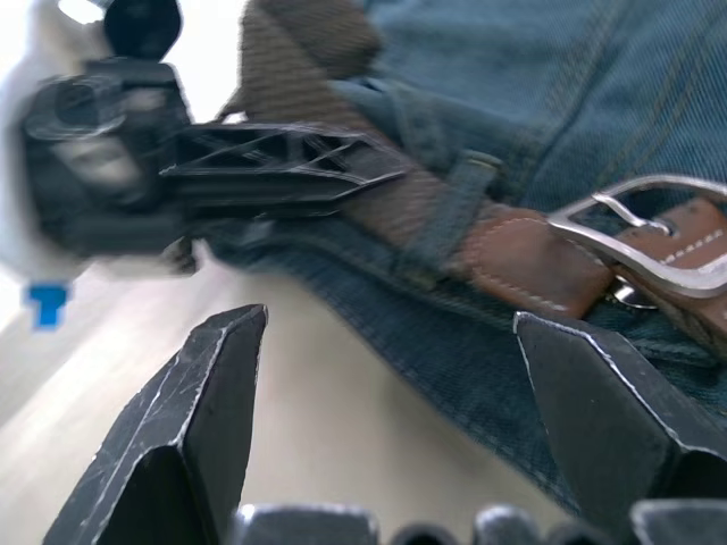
How far into the scene is the spot at pixel (544,250), counting from the camera?
1. 12.4 centimetres 2. 22.6 centimetres
-> 1. 12.4 centimetres
What is the distance between the camera and the spot at pixel (68,63)?
1. 12.6 centimetres 2. 6.9 centimetres
-> 1. 12.6 centimetres
What distance separates the spot at pixel (649,64) from the camera?
1. 8.0 centimetres 2. 16.0 centimetres 3. 64.8 centimetres 4. 32.2 centimetres
-> 2. 16.0 centimetres
So which is further, the spot at pixel (631,444) or the spot at pixel (359,292)?
1. the spot at pixel (631,444) 2. the spot at pixel (359,292)
-> 2. the spot at pixel (359,292)
Work out how far the spot at pixel (354,91) is from the camera's viewpoint.
1. 126.8 centimetres 2. 67.4 centimetres 3. 19.0 centimetres 4. 35.8 centimetres
-> 3. 19.0 centimetres
How far is the spot at pixel (181,407) from me, looking through this camera?
1. 6.3 centimetres 2. 2.3 centimetres 3. 3.2 centimetres 4. 4.5 centimetres
-> 1. 6.3 centimetres
